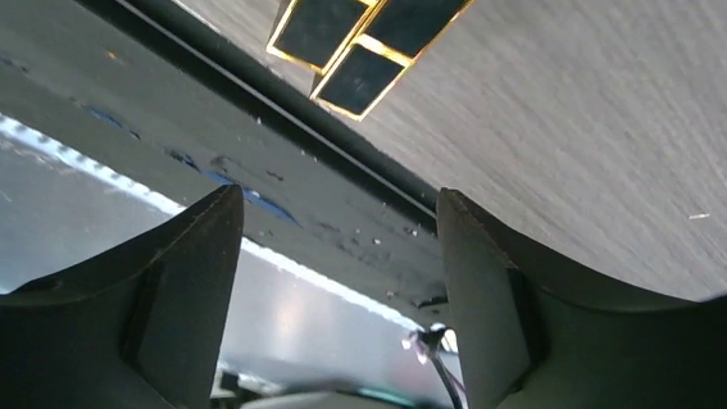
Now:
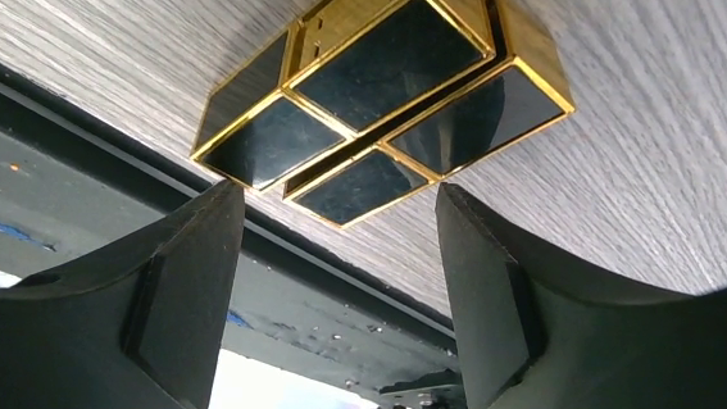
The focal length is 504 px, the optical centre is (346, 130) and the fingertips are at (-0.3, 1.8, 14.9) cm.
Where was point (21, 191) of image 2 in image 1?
[114, 79]
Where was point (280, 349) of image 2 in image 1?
[327, 254]
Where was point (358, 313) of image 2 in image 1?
[395, 213]
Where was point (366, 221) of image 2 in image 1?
[389, 105]
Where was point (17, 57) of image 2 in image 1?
out of view
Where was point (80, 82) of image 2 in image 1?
out of view
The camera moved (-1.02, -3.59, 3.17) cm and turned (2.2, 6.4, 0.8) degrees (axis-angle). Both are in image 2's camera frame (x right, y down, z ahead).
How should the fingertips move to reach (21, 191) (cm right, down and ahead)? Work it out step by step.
In image 1: (114, 79)
Lens distortion: small
Corrected for the turn = (114, 79) rotated by (-2.2, -6.4, -0.8) degrees = (42, 100)
Parallax in y = 100 - 191 = -91 px
Pixels from centre = 100 - 130 = -30 px
Depth = (focal length * move down - pixels from centre * move ahead) / parallax = (504 * (-3.59) - (-30) * 3.17) / (-91) = (-1809.36 - (-95.1)) / (-91) = -1714.26 / (-91) = 18.8 cm
Right of the camera ~ -12.3 cm
Down from the camera ~ 2.3 cm
From the fingertips = (right, down, depth) - fingertips = (-12.3, 2.3, 18.8) - (-0.3, 1.8, 14.9) = (-12.0, 0.5, 3.9) cm
Between the fingers? no
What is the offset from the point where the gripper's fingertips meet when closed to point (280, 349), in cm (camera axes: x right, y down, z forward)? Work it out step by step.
In image 1: (327, 254)
Lens distortion: small
Corrected for the turn = (327, 254) rotated by (-2.2, -6.4, -0.8) degrees = (272, 277)
Parallax in y = 277 - 349 = -72 px
Pixels from centre = 277 - 130 = 147 px
Depth = (focal length * move down - pixels from centre * move ahead) / parallax = (504 * (-3.59) - 147 * 3.17) / (-72) = (-1809.36 - 465.99) / (-72) = -2275.35 / (-72) = 31.6 cm
Right of the camera = (x - centre x) * depth / focal length = (280 - 346) * 31.6 / 504 = -4.1 cm
Down from the camera = (y - centre y) * depth / focal length = (349 - 130) * 31.6 / 504 = 13.7 cm
From the fingertips = (right, down, depth) - fingertips = (-4.1, 13.7, 31.6) - (-0.3, 1.8, 14.9) = (-3.8, 11.9, 16.7) cm
Between the fingers? no
